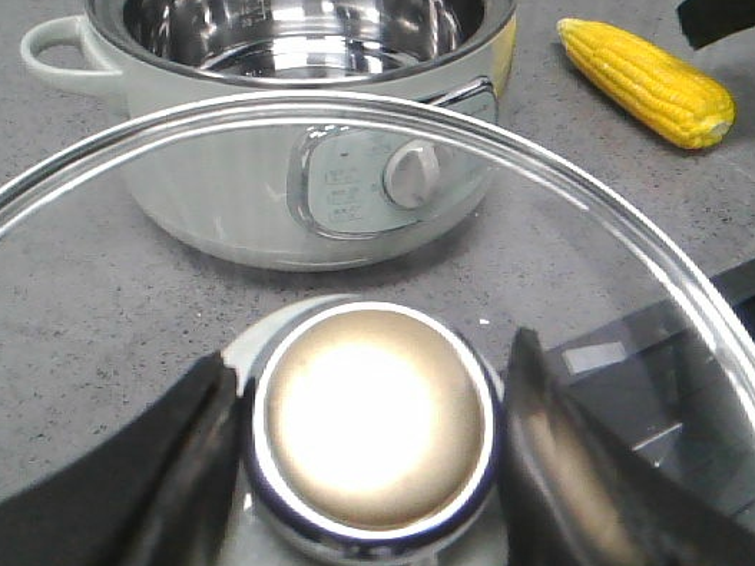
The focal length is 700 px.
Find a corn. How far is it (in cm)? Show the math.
Position in the image: (656, 85)
Edges: (623, 106), (661, 49)
Size in pixels = sqrt((661 - 623)**2 + (106 - 49)**2) = 69 px
True size ~ 5.0 cm
Distance from the camera = focal length * true size / size in pixels = 700 * 5.0 / 69 = 50.7 cm
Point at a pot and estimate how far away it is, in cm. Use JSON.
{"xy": [188, 20], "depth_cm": 46.3}
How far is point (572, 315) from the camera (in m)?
0.400
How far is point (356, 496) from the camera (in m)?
0.102
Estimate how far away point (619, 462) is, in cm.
8.7
